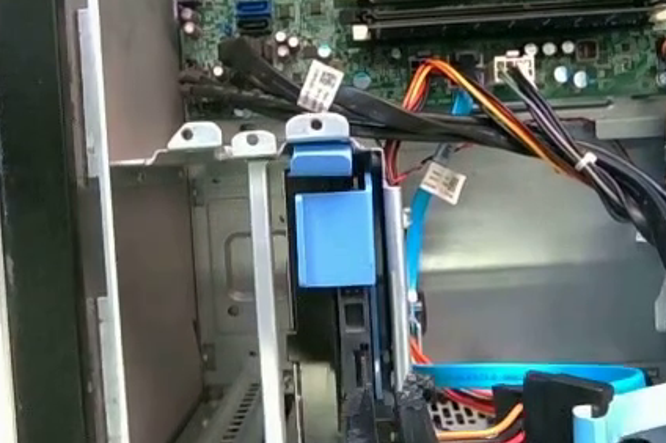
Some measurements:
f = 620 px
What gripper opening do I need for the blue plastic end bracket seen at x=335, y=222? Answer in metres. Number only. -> 0.021
